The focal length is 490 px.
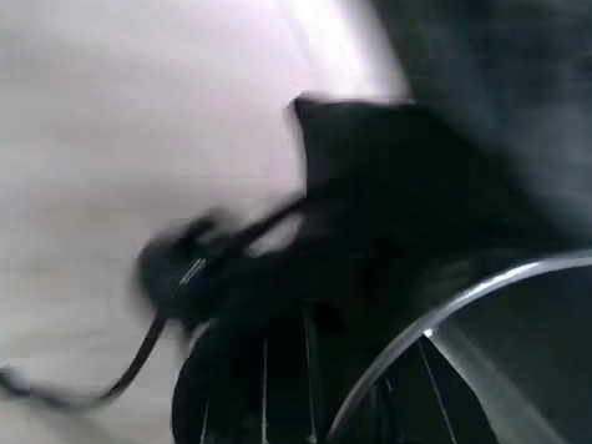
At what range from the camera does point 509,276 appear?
0.217 ft

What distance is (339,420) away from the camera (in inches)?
2.52

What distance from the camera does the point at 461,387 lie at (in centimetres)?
6.7

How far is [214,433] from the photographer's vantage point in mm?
62

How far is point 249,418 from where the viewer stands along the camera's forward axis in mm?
63

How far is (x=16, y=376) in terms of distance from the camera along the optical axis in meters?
0.12

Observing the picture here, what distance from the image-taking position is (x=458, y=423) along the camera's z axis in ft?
0.20

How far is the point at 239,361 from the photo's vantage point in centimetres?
7.1
